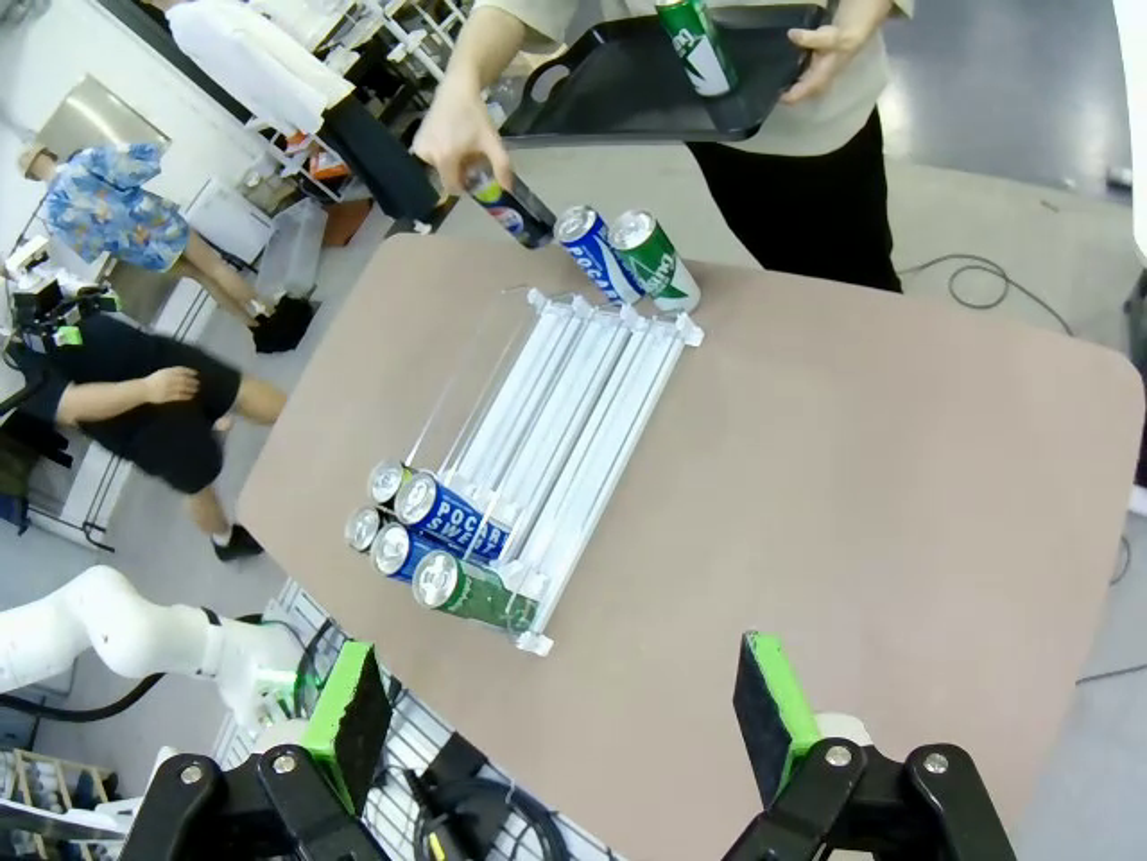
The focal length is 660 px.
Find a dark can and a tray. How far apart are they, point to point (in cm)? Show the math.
Dark can: at (427, 506), depth ≈ 60.1 cm
Tray: at (619, 88), depth ≈ 74.1 cm
Offset across the image ≈ 54.4 cm
Depth offset = 74.1 − 60.1 = 14.0 cm
Total distance = √(offset across the image² + depth offset²) = √(54.4² + 14.0²) = 56.2 cm
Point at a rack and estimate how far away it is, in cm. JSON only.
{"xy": [540, 452], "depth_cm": 73.5}
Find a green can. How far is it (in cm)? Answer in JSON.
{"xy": [707, 67], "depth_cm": 58.5}
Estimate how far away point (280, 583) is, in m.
2.386
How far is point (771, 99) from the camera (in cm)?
58.1
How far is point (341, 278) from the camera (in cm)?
303.2
